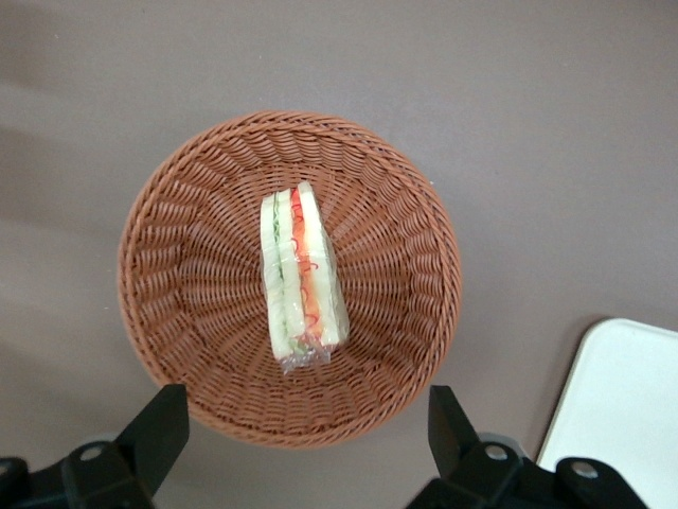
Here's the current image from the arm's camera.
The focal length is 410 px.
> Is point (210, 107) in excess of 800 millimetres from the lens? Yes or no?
no
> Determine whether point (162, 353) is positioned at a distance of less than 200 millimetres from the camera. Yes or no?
no
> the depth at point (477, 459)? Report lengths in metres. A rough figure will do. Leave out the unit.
0.10
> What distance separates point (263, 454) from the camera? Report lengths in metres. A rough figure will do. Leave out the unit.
0.43
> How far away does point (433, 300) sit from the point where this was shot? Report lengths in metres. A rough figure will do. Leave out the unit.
0.36
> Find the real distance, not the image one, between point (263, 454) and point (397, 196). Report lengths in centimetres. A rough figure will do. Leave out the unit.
30
